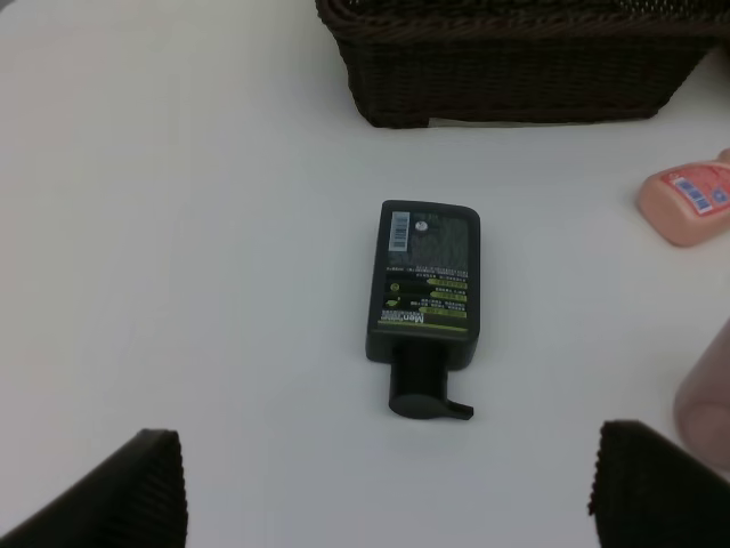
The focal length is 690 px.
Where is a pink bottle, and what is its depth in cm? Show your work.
Position in the image: (688, 201)
Opposite edges: (680, 165), (692, 244)
Size in the image = √((692 − 680)² + (244 − 165)²) = 80 px
Actual size ≈ 5.4 cm
Distance = focal length × actual size ÷ size in the image = 690 × 5.4 ÷ 80 = 46.6 cm
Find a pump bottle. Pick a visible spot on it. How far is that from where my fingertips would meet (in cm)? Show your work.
Where the fingertips would meet: pixel (389, 447), depth ≈ 12.4 cm
Pump bottle: pixel (424, 283), depth ≈ 40.4 cm
Ahead = object depth − fingertip depth = 40.4 − 12.4 = 28.0 cm
Right of the fingertips ≈ 2.8 cm
Down from the fingertips ≈ -2.7 cm
Total distance = √(ahead² + right² + down²) = √(28.0² + 2.8² + (-2.7)²) = 28.3 cm
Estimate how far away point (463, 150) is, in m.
0.516
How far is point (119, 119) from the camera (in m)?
0.521
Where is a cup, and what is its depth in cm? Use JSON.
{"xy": [706, 394], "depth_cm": 36.0}
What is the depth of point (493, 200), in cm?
48.9
